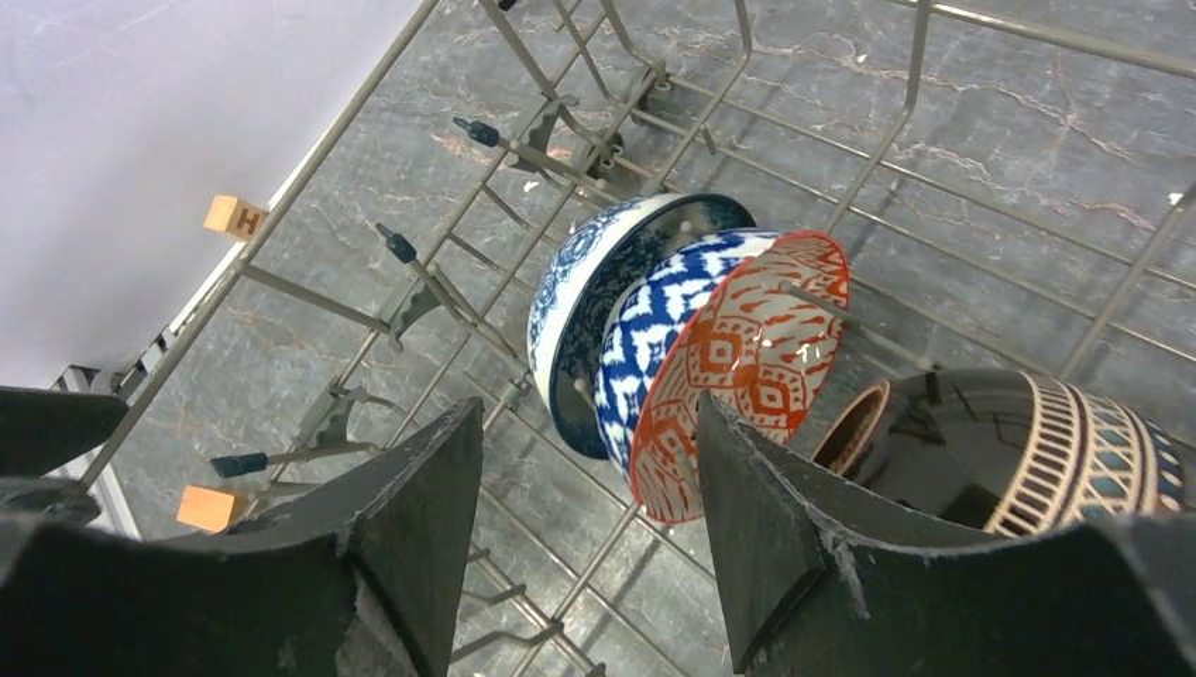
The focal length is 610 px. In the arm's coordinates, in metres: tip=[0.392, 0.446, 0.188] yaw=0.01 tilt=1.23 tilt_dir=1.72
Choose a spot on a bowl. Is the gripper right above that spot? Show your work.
Bowl: pixel (636, 232)
Going straight down, the gripper lands at: (637, 434)
Offset right in the picture ≈ 0.001 m
Offset up in the picture ≈ 0.069 m
Picture right, in the arm's axes = (cos(yaw), sin(yaw)) = (cos(0.01), sin(0.01)) = (1.000, 0.010)
Picture up, in the arm's axes = (-sin(yaw), cos(yaw)) = (-0.010, 1.000)
Move = offset right * picture right + offset up * picture up = 0.001 * (1.000, 0.010) + 0.069 * (-0.010, 1.000) = (0.000, 0.069) m
Target = tip + move = (0.392, 0.446) + (0.000, 0.069) = (0.392, 0.515) m
Length of the move = sqrt(0.000^2 + 0.069^2) = 0.069 m
Lined up (within 0.02 m)? 0.069 >= 0.02, so no
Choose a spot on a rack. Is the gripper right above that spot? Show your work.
Rack: pixel (687, 147)
Going straight down, the gripper lands at: (637, 434)
Offset right in the picture ≈ 0.000 m
Offset up in the picture ≈ 0.168 m
Picture right, in the arm's axes = (cos(yaw), sin(yaw)) = (cos(0.01), sin(0.01)) = (1.000, 0.010)
Picture up, in the arm's axes = (-sin(yaw), cos(yaw)) = (-0.010, 1.000)
Move = offset right * picture right + offset up * picture up = 0.000 * (1.000, 0.010) + 0.168 * (-0.010, 1.000) = (-0.002, 0.168) m
Target = tip + move = (0.392, 0.446) + (-0.002, 0.168) = (0.390, 0.614) m
Length of the move = sqrt((-0.002)^2 + 0.168^2) = 0.168 m
Lined up (within 0.02 m)? 0.168 >= 0.02, so no
